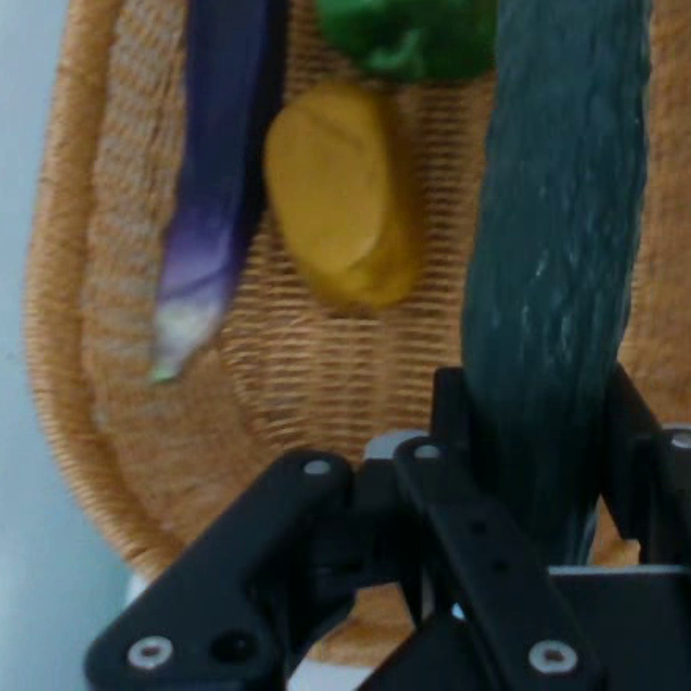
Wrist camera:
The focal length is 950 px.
**Length of the yellow-ochre vegetable (longest side)? Measure in m. Tell me briefly.**
About 0.084 metres.

**Give the depth of the yellow-ochre vegetable relative to the camera. Measure in m. Tell me briefly.**
0.337 metres from the camera.

**How wide is the yellow-ochre vegetable, so I know how far to open the claw? Measure in m. Tell me briefly.**
It's about 0.053 metres across.

**Which one is less deep in the scene, the cucumber at <556, 242> or the green pepper? Tell me briefly.**
The closer one is the cucumber.

